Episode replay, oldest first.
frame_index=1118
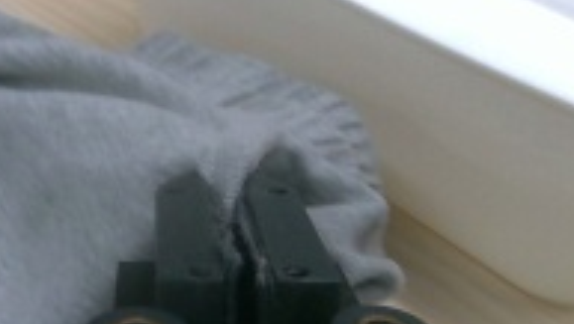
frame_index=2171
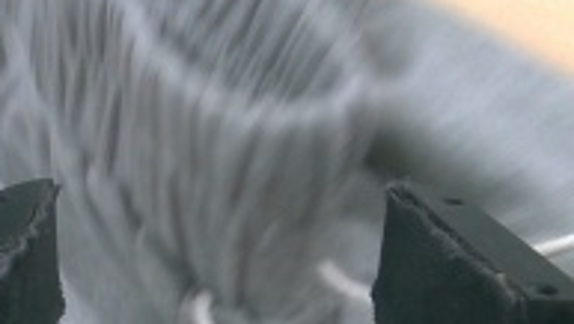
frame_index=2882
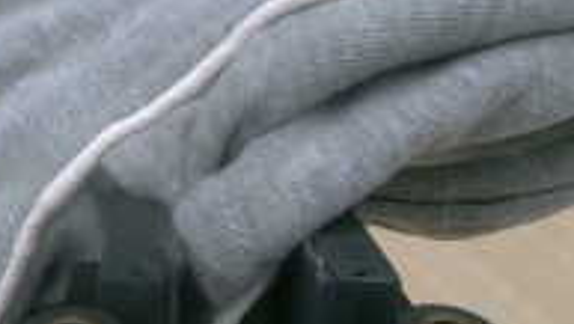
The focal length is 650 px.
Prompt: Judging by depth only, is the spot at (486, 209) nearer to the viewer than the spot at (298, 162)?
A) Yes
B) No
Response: B) No

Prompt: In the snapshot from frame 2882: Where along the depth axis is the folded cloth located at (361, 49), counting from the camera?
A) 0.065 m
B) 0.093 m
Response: B) 0.093 m

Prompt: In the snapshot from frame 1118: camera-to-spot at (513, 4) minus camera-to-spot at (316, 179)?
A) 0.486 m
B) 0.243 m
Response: B) 0.243 m

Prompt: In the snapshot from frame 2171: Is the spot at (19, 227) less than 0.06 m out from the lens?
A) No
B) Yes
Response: A) No

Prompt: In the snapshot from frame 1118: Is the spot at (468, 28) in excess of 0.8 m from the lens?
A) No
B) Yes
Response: A) No

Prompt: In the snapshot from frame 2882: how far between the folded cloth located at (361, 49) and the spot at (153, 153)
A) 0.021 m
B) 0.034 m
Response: B) 0.034 m

